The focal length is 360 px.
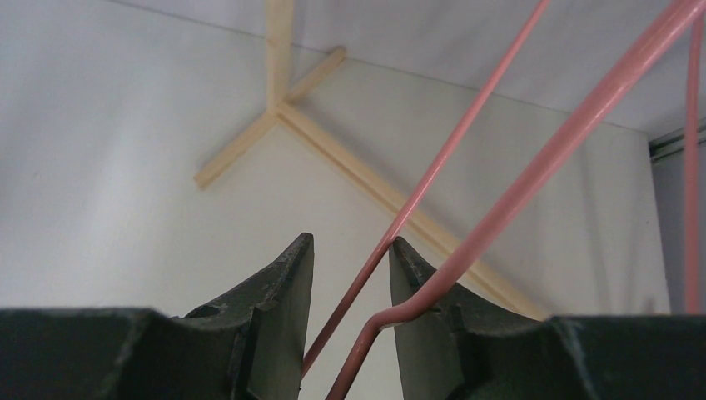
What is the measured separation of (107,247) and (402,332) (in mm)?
410

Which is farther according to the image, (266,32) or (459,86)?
(459,86)

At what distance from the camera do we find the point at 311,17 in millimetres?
467

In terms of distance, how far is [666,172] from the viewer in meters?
0.593

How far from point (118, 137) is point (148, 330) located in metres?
0.489

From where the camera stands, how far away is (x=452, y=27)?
1.485 ft

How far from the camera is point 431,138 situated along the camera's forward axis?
0.520 metres

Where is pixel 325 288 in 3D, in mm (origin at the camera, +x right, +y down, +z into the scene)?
(-36, 107, 435)

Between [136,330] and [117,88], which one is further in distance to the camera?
[117,88]

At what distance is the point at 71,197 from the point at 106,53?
0.193 metres

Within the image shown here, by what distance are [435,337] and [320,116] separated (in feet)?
1.484

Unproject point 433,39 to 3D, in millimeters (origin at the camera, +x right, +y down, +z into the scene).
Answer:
(103, -214, 477)

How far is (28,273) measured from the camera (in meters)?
0.376

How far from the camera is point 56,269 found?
0.382m

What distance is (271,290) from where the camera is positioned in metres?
0.088

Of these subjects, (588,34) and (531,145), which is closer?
(588,34)

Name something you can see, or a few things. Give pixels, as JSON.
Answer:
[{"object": "pink wire hanger", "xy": [455, 137]}]

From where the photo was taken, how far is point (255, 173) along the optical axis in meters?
0.455
